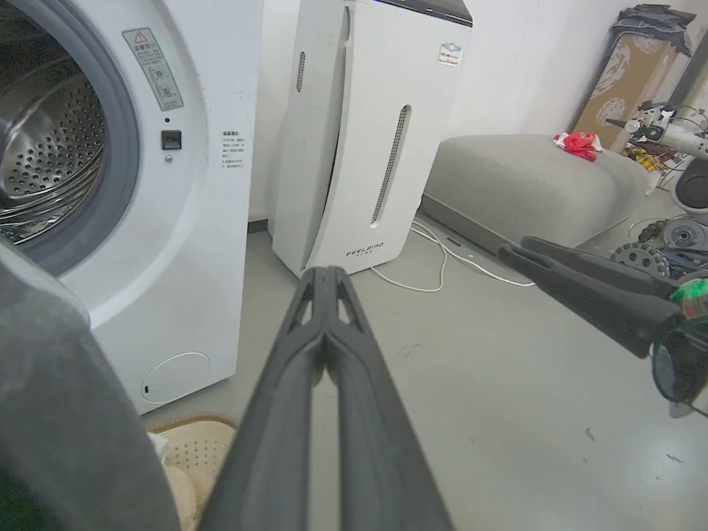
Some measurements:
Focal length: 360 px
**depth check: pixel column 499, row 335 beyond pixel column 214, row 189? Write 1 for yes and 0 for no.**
1

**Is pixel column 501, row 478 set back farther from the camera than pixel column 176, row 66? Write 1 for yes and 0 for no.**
1

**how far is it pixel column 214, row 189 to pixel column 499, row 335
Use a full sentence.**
The actual distance between pixel column 214, row 189 and pixel column 499, row 335 is close to 87.3 centimeters.

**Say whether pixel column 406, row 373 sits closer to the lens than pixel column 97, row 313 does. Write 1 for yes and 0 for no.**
0

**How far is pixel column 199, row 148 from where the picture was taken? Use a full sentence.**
From the lens, pixel column 199, row 148 is about 42.0 centimeters away.

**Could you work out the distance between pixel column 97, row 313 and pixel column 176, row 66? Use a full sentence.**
As the crow flies, pixel column 97, row 313 to pixel column 176, row 66 is 32.1 centimeters.

